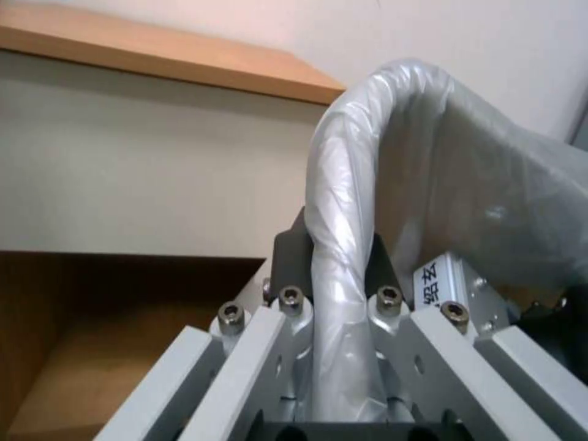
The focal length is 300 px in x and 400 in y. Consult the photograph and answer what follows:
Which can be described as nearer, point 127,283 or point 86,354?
point 86,354

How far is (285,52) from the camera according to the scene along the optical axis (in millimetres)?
572

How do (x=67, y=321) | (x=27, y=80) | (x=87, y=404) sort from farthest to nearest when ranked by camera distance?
(x=67, y=321) → (x=87, y=404) → (x=27, y=80)

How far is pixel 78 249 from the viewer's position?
30.3 centimetres

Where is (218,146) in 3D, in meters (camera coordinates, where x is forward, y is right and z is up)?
(0.300, -0.076, 0.054)

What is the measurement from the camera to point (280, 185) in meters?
0.329

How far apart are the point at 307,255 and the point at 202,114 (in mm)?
208

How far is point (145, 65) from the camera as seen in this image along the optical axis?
24.6cm

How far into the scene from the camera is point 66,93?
25.7cm

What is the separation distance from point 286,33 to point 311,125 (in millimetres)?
333

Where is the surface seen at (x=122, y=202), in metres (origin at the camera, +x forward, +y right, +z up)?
(0.297, -0.171, 0.012)

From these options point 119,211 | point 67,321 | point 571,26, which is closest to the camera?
point 119,211

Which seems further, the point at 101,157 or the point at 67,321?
the point at 67,321

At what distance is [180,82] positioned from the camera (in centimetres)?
27.2

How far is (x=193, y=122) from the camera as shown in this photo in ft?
0.942

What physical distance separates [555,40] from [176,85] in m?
0.872

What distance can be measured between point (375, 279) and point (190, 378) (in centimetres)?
6.8

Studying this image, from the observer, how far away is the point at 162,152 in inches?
11.42

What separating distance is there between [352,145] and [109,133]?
0.823 feet

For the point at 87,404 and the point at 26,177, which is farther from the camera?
the point at 87,404

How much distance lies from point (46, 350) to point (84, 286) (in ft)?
0.432

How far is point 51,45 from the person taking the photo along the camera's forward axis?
9.00 inches

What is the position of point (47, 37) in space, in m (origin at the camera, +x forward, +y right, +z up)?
(0.226, -0.188, 0.103)
